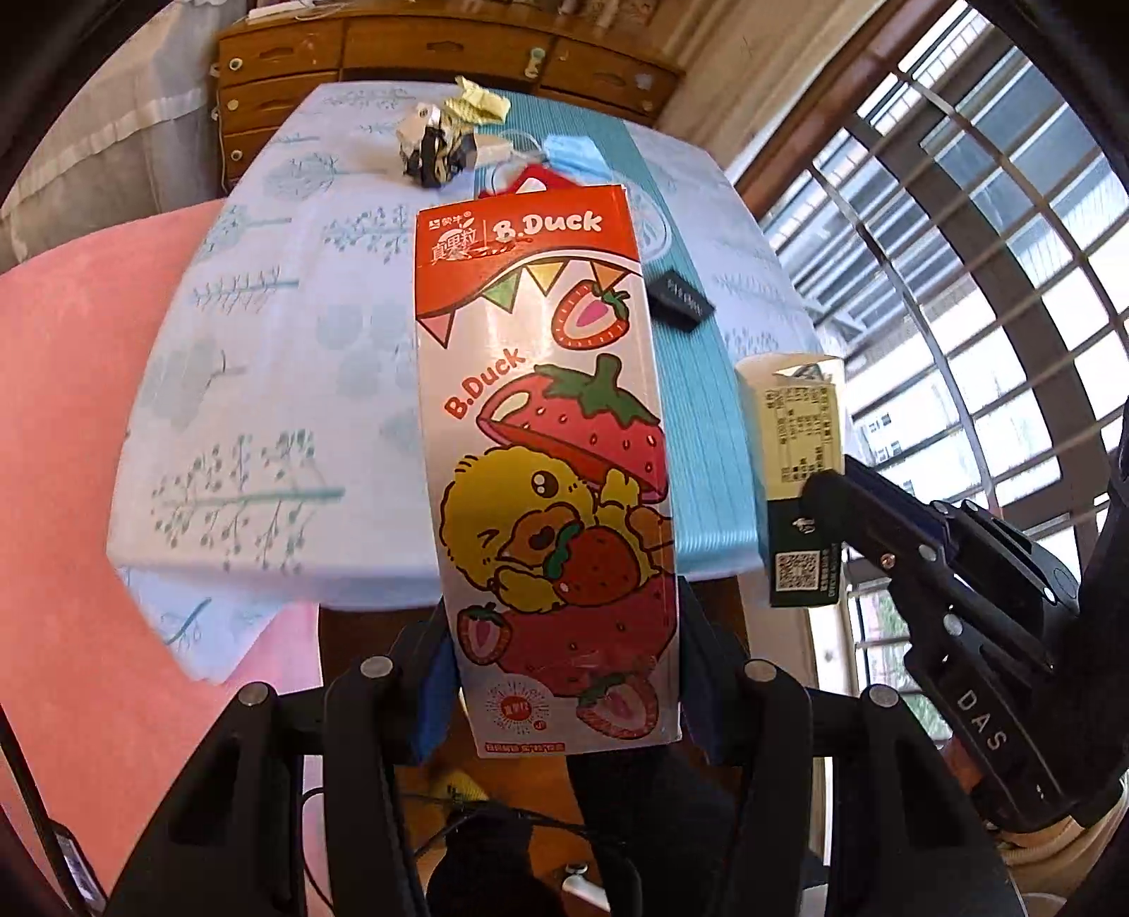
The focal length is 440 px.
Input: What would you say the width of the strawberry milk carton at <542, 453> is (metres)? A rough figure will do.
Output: approximately 0.05 m
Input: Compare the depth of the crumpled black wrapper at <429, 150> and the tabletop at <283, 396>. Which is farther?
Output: the crumpled black wrapper
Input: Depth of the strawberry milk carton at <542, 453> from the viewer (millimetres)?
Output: approximately 86 mm
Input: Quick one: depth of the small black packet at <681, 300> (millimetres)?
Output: approximately 354 mm
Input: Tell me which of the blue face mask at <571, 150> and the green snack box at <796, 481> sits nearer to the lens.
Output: the green snack box
